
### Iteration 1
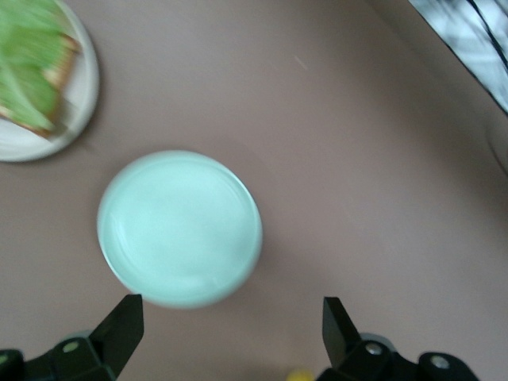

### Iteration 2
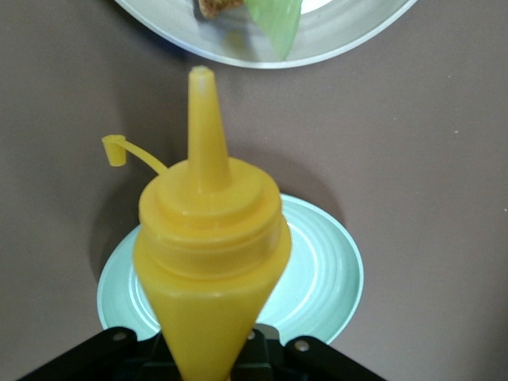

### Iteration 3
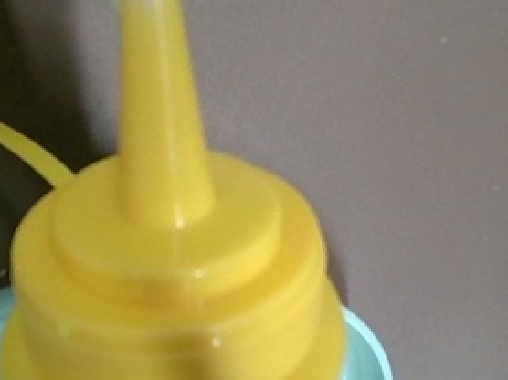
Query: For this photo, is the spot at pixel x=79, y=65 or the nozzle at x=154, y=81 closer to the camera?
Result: The nozzle at x=154, y=81
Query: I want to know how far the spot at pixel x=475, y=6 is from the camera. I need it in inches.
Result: 7.9 inches
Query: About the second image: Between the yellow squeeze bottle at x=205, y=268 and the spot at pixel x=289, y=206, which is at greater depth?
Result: The spot at pixel x=289, y=206
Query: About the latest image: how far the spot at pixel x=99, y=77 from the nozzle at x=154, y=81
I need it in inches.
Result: 3.6 inches
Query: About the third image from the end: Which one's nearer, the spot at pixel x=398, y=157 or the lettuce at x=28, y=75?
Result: The lettuce at x=28, y=75
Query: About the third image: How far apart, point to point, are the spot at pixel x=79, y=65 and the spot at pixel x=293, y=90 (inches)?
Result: 2.3 inches
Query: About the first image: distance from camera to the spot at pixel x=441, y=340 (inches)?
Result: 20.1 inches
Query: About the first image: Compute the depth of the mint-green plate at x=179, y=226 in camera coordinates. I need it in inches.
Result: 16.1 inches
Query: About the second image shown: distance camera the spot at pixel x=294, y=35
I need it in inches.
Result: 4.8 inches
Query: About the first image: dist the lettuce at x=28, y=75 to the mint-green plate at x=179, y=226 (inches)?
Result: 9.3 inches
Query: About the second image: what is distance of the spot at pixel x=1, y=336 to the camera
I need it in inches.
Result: 10.1 inches
